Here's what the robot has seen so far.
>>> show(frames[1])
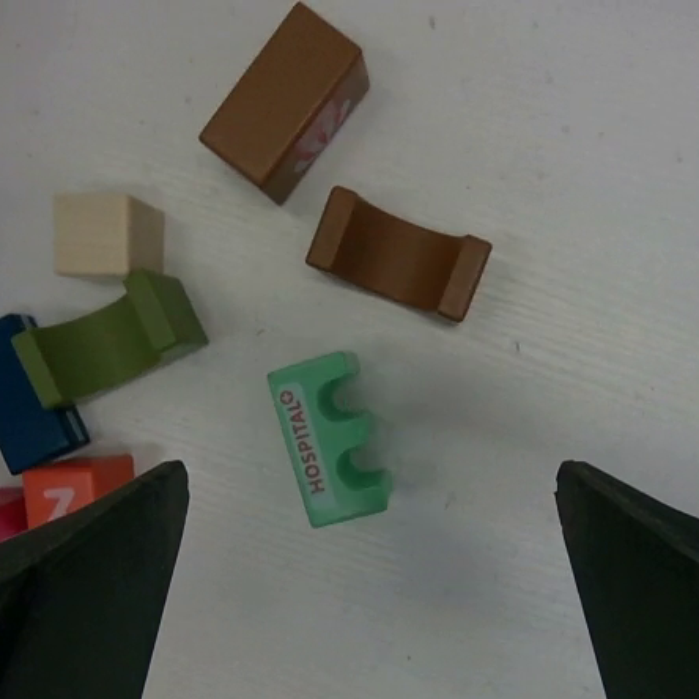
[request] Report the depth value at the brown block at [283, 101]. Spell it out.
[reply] Twenty-one centimetres
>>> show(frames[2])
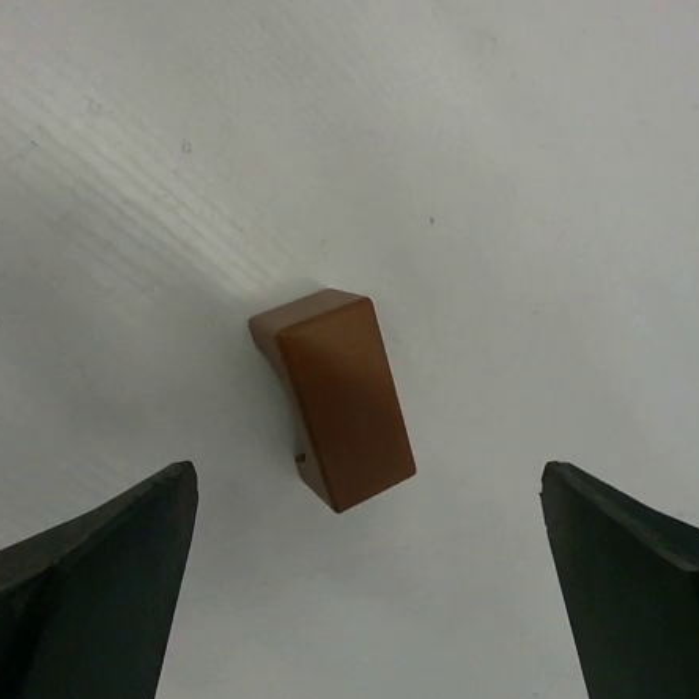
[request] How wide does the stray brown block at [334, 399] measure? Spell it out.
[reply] Three centimetres
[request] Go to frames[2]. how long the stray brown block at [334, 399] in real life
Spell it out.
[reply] Six centimetres
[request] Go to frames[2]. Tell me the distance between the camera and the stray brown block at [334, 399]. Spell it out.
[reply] Seventeen centimetres
